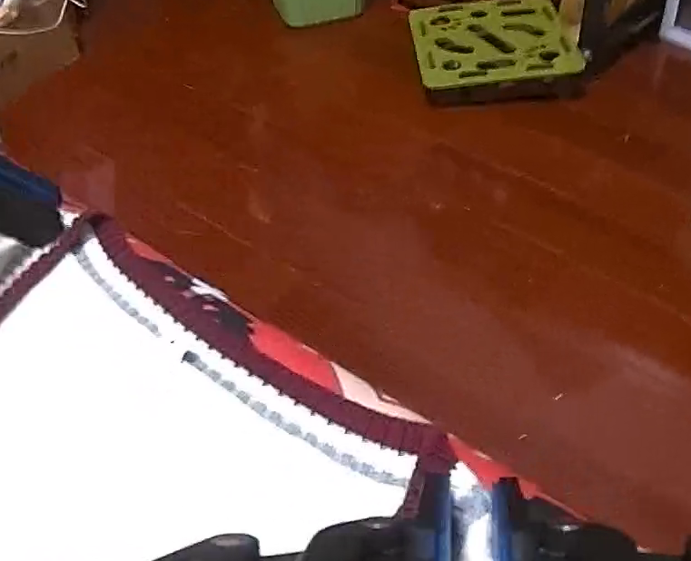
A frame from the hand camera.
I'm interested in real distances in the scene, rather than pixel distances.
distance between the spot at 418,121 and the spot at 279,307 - 46.5 centimeters
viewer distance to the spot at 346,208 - 103.6 centimeters
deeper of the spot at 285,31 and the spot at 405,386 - the spot at 285,31
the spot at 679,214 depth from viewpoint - 95.6 centimeters
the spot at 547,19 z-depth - 123.9 centimeters
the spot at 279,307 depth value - 91.6 centimeters
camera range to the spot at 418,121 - 117.5 centimeters
